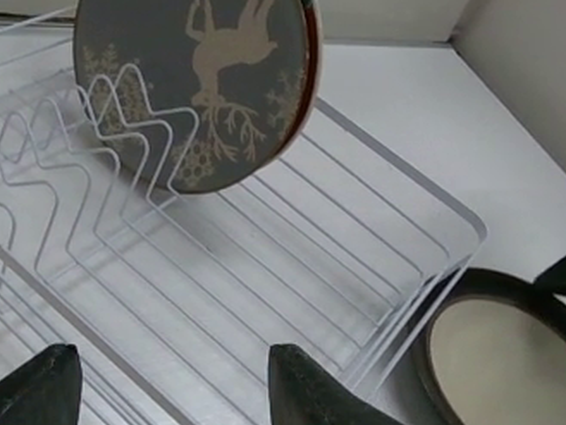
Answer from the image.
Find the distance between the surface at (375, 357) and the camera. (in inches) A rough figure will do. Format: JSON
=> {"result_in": 21}
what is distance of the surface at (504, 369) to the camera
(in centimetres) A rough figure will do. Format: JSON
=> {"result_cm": 59}
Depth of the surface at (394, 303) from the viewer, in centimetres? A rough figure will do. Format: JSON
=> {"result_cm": 60}
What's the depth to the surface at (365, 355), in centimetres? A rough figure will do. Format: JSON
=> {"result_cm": 55}
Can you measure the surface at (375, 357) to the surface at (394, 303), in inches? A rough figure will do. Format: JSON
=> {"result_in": 3}
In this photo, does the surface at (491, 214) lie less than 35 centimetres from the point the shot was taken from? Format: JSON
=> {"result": false}
